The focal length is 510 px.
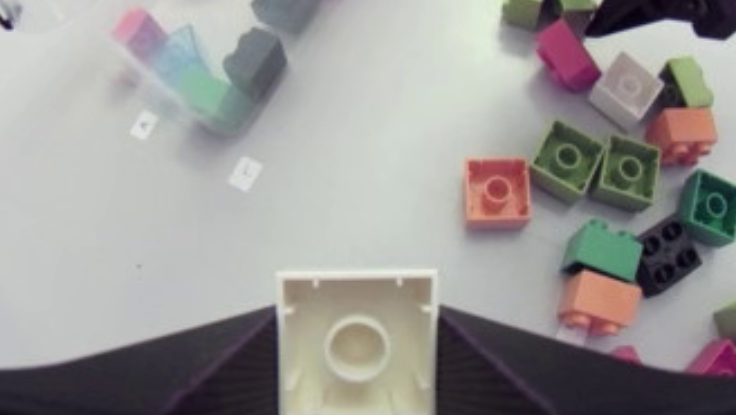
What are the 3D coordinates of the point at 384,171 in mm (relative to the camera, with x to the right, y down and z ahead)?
(9, -19, 276)

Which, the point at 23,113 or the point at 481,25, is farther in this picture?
the point at 23,113

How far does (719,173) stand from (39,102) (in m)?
0.472

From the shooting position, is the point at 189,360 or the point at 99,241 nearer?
the point at 189,360

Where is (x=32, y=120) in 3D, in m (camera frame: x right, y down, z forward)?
(-0.256, -0.064, 0.324)

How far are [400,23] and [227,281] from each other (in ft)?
0.610

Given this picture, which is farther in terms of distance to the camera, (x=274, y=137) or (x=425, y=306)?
(x=274, y=137)

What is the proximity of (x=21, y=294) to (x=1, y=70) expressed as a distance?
0.207 meters

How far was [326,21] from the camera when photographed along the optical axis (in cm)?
30.9

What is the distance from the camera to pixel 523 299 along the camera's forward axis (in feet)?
0.810

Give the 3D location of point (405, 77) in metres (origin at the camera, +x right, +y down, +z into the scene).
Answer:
(0.022, -0.076, 0.291)

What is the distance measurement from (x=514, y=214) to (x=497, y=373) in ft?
0.631

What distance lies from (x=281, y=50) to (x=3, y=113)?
0.253 metres

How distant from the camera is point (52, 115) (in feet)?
1.056

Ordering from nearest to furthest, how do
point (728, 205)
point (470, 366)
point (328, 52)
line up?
point (470, 366) < point (728, 205) < point (328, 52)

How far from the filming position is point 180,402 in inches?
1.90

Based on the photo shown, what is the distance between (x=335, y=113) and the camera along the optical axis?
11.41 inches

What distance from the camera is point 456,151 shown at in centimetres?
27.4

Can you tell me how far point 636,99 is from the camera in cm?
24.7

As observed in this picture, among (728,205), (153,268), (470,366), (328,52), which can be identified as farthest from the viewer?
(328,52)

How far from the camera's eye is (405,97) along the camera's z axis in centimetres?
28.7

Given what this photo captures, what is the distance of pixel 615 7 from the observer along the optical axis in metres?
0.221

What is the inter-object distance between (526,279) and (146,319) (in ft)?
0.689
